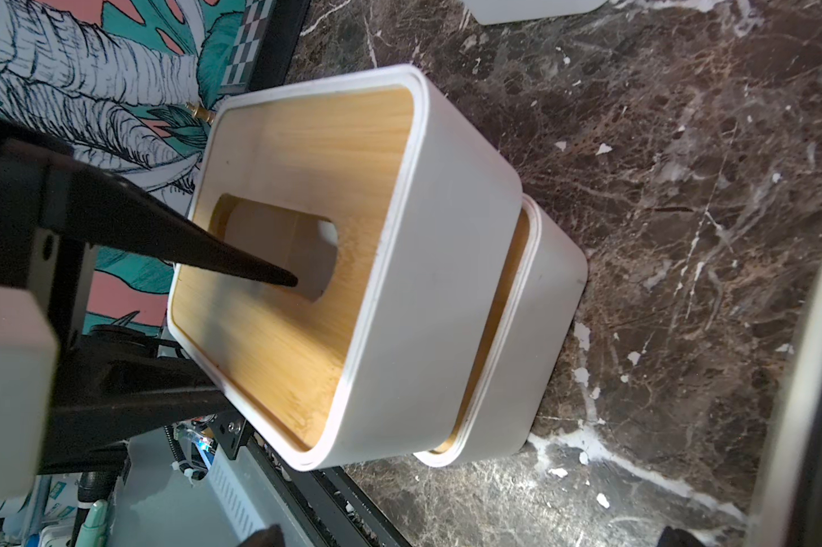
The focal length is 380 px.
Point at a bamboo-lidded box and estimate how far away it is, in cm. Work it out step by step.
Location: (353, 184)
Edge pixels: (278, 451), (399, 66)
Span in the image = √((399 − 278)² + (451 − 66)²) = 404 px
True span ≈ 11.9 cm
Depth = focal length × true span ÷ span in the image = 380 × 11.9 ÷ 404 = 11.2 cm
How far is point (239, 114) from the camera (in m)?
0.186
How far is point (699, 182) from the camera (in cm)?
18.1
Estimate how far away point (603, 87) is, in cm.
22.0
